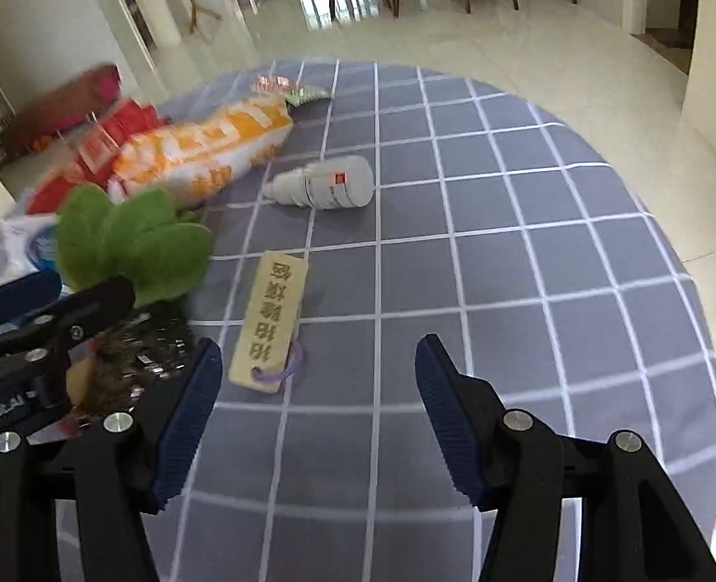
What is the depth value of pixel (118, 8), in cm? 203.2 centimeters
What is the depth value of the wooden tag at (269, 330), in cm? 15.1 centimeters
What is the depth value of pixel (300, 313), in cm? 16.1 centimeters
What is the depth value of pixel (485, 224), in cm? 17.3 centimeters
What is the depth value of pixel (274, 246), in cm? 18.8 centimeters
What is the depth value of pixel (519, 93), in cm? 141.9 centimeters
